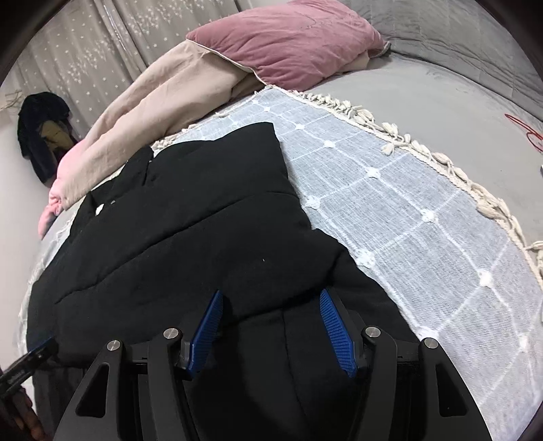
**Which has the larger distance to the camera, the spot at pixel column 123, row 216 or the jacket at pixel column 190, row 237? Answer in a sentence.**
That would be the spot at pixel column 123, row 216.

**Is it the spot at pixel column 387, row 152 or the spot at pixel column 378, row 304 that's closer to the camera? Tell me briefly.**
Should be the spot at pixel column 378, row 304.

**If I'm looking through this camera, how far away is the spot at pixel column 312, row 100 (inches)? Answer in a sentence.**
I'd say 12.9 in.

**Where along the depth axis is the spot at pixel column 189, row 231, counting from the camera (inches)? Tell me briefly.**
Estimated at 5.7 in.

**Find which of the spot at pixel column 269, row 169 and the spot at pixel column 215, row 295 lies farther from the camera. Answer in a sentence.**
I'd go with the spot at pixel column 269, row 169.

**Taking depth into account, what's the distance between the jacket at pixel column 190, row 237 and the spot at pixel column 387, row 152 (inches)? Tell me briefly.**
Just about 8.2 in.

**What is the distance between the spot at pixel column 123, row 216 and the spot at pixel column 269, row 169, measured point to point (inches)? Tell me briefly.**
approx 6.6 in

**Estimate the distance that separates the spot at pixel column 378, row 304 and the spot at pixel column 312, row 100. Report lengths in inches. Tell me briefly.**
~14.6 in

